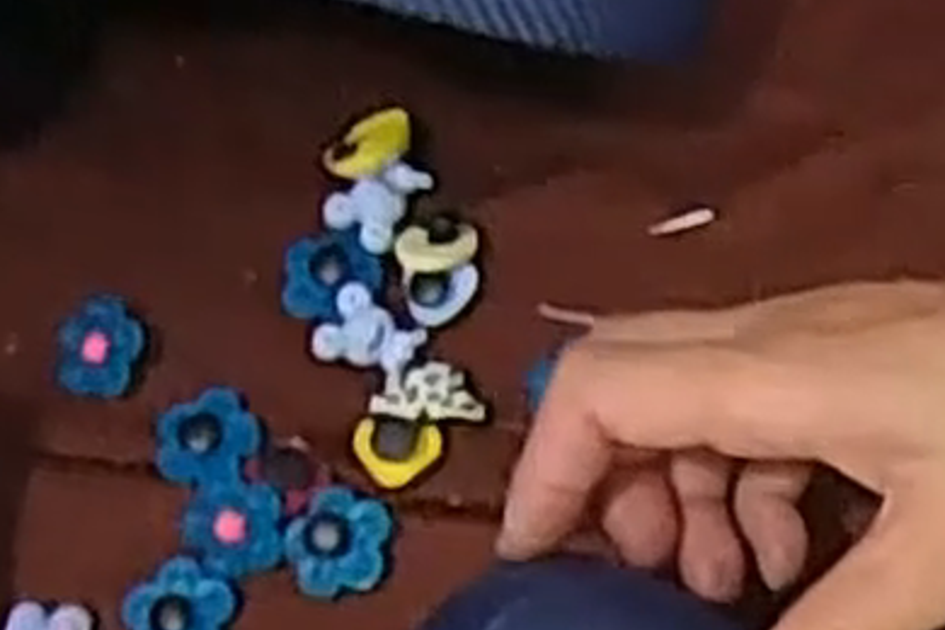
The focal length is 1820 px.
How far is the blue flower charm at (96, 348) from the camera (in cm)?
45.6
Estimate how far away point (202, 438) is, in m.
0.441
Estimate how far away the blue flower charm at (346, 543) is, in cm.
42.9
